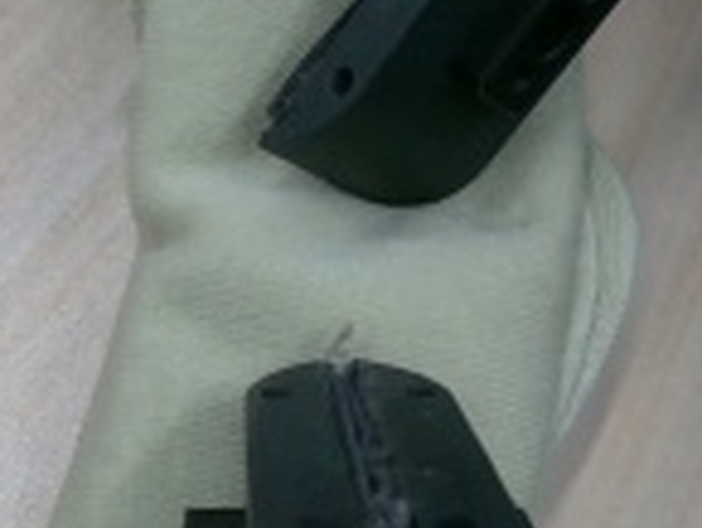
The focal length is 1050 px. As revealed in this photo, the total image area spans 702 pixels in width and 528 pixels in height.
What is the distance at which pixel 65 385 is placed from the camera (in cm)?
12.8

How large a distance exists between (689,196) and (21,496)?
10.2 cm

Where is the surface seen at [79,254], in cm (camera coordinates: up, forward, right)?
(0.1, 13.8, -3.6)

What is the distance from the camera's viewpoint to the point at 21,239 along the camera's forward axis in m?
0.137

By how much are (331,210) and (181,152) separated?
17mm

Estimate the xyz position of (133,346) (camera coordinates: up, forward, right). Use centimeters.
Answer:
(-0.8, 10.1, -2.1)

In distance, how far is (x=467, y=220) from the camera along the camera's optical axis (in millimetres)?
115

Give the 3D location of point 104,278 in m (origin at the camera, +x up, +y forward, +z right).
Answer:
(-0.002, 0.136, -0.033)

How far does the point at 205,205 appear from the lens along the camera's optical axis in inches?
4.17

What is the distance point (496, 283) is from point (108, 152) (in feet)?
0.209

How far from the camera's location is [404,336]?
0.103 meters

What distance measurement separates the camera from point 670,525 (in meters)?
0.131

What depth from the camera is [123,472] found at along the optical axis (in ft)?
0.317

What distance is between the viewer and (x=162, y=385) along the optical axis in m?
0.098

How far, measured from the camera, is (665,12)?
0.576ft
